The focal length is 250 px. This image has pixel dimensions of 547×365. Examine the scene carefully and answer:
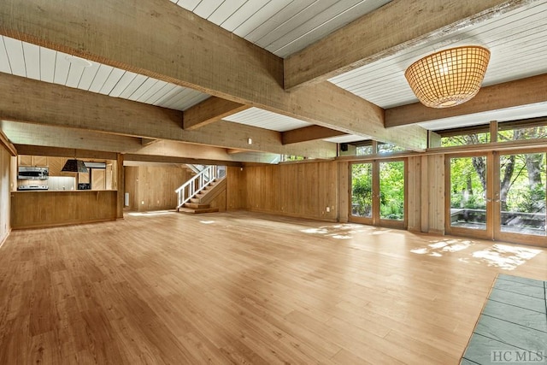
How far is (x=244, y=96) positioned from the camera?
2.15 meters

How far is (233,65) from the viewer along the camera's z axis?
207cm

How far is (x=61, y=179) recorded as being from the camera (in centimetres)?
1002

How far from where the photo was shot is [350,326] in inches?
82.7

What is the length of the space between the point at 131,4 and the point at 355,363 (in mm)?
2752

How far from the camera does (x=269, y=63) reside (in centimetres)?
232

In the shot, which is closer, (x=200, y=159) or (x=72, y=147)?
(x=72, y=147)

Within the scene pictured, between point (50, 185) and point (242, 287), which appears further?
point (50, 185)

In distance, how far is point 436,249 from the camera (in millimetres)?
4680

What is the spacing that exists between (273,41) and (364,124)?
2.21 m

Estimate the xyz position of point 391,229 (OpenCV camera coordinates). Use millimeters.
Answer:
(3258, 1294, 6812)

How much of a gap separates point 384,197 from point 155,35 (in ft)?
23.4

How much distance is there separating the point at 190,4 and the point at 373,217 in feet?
23.4

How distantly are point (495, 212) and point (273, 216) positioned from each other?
253 inches

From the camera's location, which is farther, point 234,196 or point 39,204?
point 234,196

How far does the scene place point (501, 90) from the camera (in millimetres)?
3238

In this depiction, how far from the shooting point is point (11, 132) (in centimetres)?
533

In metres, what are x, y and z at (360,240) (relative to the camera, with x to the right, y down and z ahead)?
(1.88, 1.26, 5.37)

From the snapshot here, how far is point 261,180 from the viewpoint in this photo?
11070mm

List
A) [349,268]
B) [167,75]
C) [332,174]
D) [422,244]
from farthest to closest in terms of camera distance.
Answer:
1. [332,174]
2. [422,244]
3. [349,268]
4. [167,75]

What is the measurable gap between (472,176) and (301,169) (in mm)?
5136

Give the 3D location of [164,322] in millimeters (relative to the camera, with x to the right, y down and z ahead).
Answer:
(-942, 1211, 2139)

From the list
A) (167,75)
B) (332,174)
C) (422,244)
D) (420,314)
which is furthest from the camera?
(332,174)
